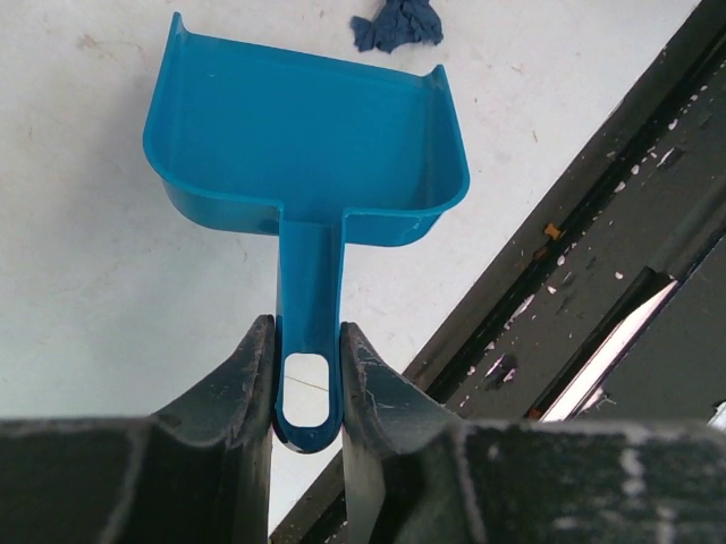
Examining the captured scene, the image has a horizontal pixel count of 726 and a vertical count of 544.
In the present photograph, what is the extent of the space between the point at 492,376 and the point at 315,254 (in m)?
0.173

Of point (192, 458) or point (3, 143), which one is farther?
point (3, 143)

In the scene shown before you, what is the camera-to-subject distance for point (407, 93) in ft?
0.750

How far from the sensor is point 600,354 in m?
0.285

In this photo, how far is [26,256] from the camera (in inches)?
10.55

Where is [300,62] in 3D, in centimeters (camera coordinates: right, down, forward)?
(-2.9, -9.6, 22.1)

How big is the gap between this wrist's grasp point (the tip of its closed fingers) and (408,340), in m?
0.141

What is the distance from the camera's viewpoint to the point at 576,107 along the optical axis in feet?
0.959

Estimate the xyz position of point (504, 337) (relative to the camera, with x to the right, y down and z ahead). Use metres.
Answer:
(0.079, 0.037, 0.283)

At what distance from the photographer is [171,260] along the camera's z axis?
27.4 cm

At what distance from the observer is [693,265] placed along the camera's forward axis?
28.9 centimetres

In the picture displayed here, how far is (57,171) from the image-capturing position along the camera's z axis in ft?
0.888

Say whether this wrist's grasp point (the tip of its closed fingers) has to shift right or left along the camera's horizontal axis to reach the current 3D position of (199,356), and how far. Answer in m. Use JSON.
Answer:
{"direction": "left", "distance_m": 0.080}

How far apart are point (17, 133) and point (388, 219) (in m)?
0.248

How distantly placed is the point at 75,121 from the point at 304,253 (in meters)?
0.215

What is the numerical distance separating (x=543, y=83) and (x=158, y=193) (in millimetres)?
233

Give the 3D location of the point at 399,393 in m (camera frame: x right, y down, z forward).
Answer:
(0.006, 0.022, 0.087)

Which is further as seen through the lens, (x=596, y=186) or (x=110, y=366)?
(x=596, y=186)

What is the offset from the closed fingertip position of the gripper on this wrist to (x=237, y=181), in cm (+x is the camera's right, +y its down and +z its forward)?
(-3.3, -5.3, 3.5)

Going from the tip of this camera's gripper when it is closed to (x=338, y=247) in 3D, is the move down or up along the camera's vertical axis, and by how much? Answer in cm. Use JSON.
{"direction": "up", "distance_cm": 2.6}

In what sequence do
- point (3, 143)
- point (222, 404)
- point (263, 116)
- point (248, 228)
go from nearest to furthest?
1. point (222, 404)
2. point (248, 228)
3. point (263, 116)
4. point (3, 143)

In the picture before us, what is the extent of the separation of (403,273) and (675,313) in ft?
0.499

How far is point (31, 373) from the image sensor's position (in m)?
0.266

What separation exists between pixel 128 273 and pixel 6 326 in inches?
3.13

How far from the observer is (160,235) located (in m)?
0.274

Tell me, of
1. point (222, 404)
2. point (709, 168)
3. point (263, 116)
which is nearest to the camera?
point (222, 404)

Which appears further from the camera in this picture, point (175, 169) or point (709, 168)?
point (709, 168)
